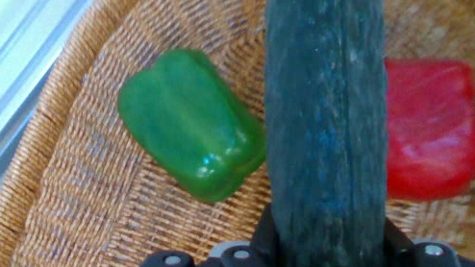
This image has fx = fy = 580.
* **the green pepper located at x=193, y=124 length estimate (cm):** 8.6
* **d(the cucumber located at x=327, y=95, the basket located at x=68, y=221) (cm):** 25.7
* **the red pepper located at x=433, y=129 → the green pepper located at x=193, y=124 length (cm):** 12.1
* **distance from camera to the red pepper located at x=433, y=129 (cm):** 28.0
